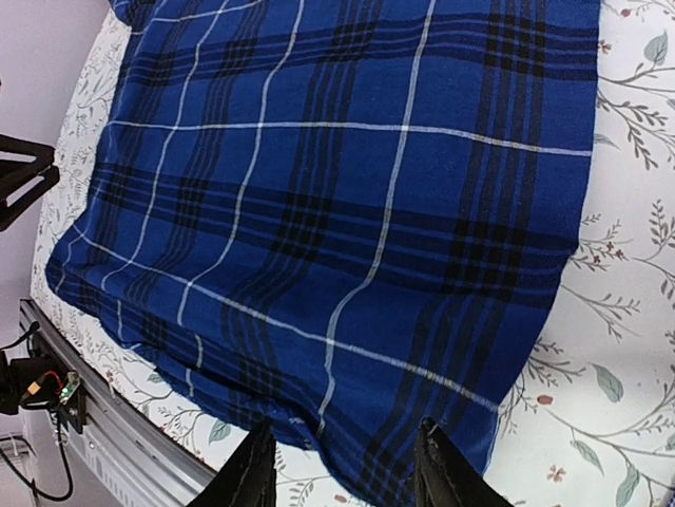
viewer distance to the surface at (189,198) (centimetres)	26
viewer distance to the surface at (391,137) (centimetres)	18
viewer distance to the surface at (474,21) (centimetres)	17
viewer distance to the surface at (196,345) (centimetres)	24
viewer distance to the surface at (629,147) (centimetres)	14
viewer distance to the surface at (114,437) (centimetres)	30
